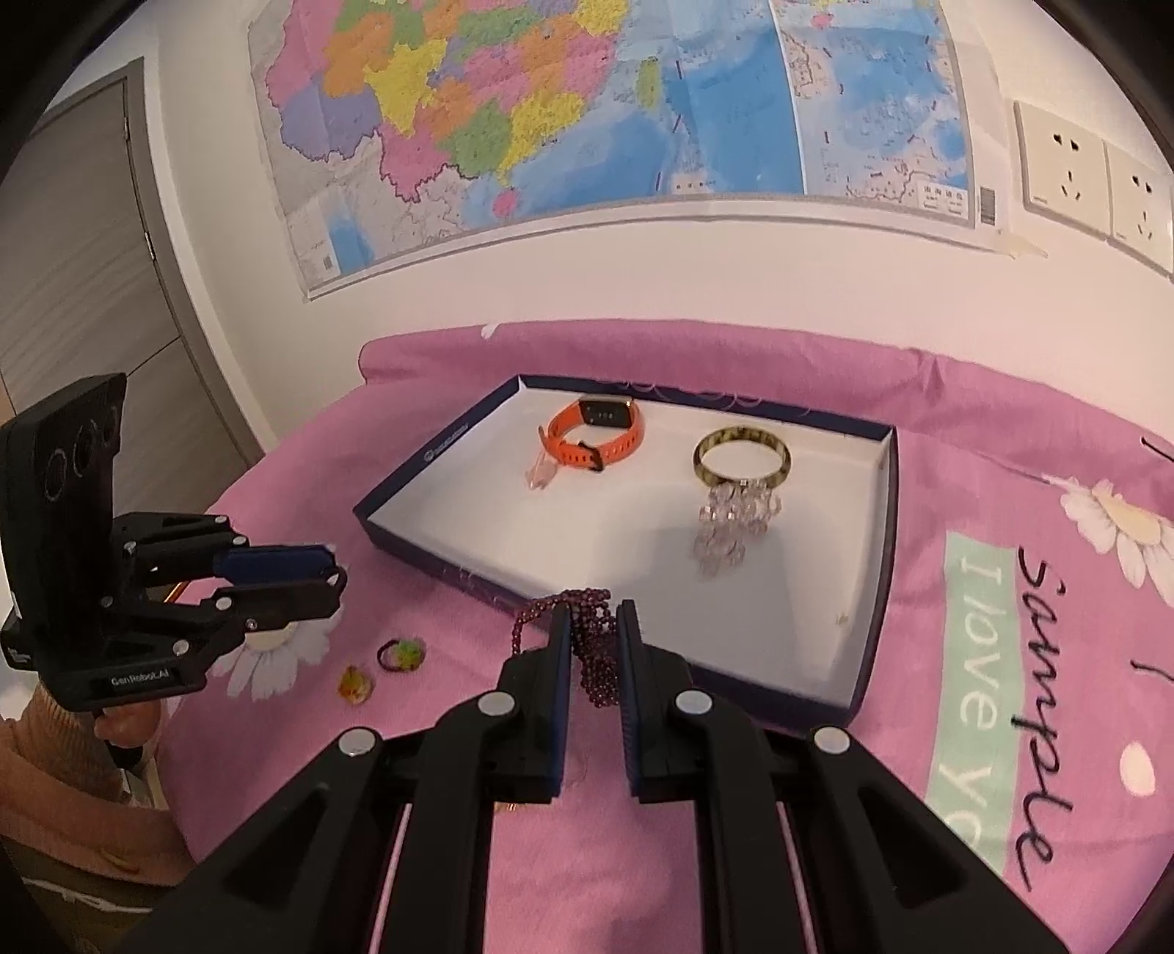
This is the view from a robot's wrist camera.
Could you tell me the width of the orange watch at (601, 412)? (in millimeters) 70 millimeters
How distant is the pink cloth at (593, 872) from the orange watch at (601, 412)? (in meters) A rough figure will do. 0.29 meters
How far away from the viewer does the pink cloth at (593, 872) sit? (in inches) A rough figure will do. 5 inches
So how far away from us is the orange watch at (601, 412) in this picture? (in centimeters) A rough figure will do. 32 centimeters
